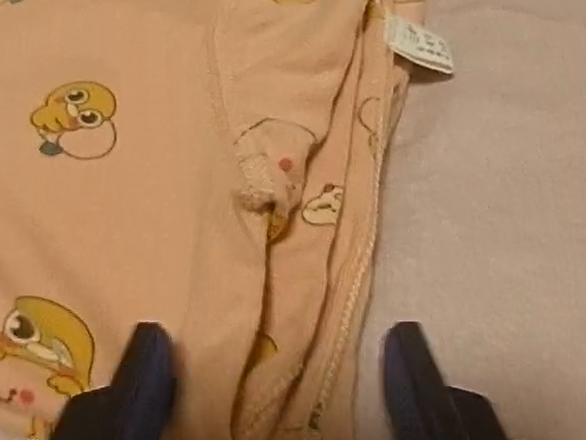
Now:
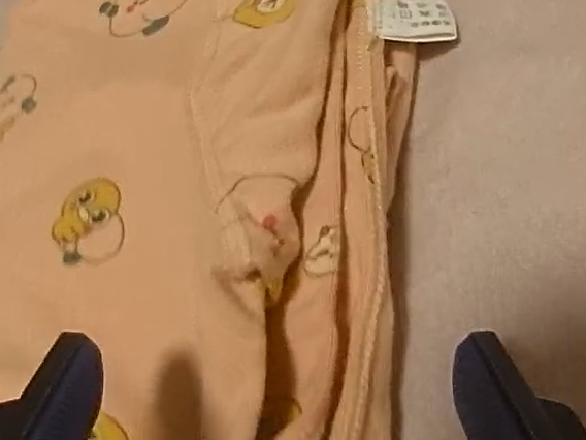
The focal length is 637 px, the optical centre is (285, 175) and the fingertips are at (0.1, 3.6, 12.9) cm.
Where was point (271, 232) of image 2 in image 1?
[287, 174]
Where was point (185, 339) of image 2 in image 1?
[175, 253]
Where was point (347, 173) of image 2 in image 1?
[354, 146]
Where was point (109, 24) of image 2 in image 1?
out of view
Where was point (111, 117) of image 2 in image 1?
[118, 35]
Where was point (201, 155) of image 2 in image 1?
[219, 89]
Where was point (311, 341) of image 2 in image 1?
[298, 284]
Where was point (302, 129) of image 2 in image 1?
[326, 96]
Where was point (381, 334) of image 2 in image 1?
[361, 294]
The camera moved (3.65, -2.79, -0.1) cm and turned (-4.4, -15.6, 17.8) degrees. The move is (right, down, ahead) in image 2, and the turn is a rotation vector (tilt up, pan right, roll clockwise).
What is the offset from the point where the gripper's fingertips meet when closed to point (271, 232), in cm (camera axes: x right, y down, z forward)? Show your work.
Same point in image 1: (287, 174)
Lens distortion: small
With the camera's turn undone = (287, 174) rotated by (4.4, 15.6, -17.8) degrees = (454, 96)
Disparity in x = 454 - 271 = 183 px
Pixels from centre = 454 - 285 = 169 px
Depth = (focal length × move right - pixels from centre × move ahead) / disparity = (637 × 3.65 - 169 × (-0.1)) / 183 = (2325.05 - (-16.9)) / 183 = 2341.95 / 183 = 12.8 cm
Right of the camera = (x - centre x) × depth / focal length = (271 - 285) × 12.8 / 637 = -0.3 cm
Down from the camera = (y - centre y) × depth / focal length = (232 - 175) × 12.8 / 637 = 1.1 cm
From the fingertips = (right, down, depth) - fingertips = (-0.3, 1.1, 12.8) - (0.1, 3.6, 12.9) = (-0.4, -2.5, -0.1) cm
Would closing now pinch that exact spot? no
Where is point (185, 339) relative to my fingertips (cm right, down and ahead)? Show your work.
Same point in image 1: (175, 253)
Lens distortion: small
With the camera's turn undone = (175, 253) rotated by (4.4, 15.6, -17.8) degrees = (368, 207)
Disparity in x = 368 - 185 = 183 px
Pixels from centre = 368 - 285 = 83 px
Depth = (focal length × move right - pixels from centre × move ahead) / disparity = (637 × 3.65 - 83 × (-0.1)) / 183 = (2325.05 - (-8.3)) / 183 = 2333.35 / 183 = 12.8 cm
Right of the camera = (x - centre x) × depth / focal length = (185 - 285) × 12.8 / 637 = -2.0 cm
Down from the camera = (y - centre y) × depth / focal length = (339 - 175) × 12.8 / 637 = 3.3 cm
From the fingertips = (right, down, depth) - fingertips = (-2.0, 3.3, 12.8) - (0.1, 3.6, 12.9) = (-2.1, -0.3, -0.1) cm
Would closing now pinch that exact spot? maybe
